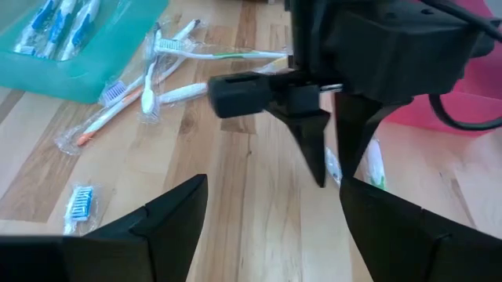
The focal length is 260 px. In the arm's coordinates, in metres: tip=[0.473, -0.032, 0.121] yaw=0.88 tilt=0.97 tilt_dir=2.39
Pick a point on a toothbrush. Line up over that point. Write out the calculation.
Toothbrush: pixel (88, 12)
Going straight down, the gripper lands at: (247, 251)
Offset right in the picture: about -0.225 m
Offset up in the picture: about 0.293 m
Picture right, in the arm's axes = (cos(yaw), sin(yaw)) = (cos(0.88), sin(0.88)) = (0.637, 0.771)
Picture up, in the arm's axes = (-sin(yaw), cos(yaw)) = (-0.771, 0.637)
Move = offset right * picture right + offset up * picture up = -0.225 * (0.637, 0.771) + 0.293 * (-0.771, 0.637) = (-0.369, 0.013) m
Goal = tip + move = (0.473, -0.032) + (-0.369, 0.013) = (0.104, -0.019) m
Length of the move = sqrt((-0.369)^2 + 0.013^2) = 0.369 m
Already lined up (within 0.02 m)? 0.369 >= 0.02, so no
